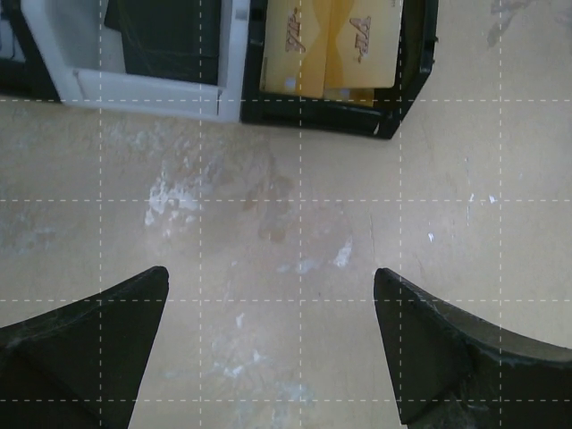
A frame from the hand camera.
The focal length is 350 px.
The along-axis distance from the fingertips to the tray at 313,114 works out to 146mm.
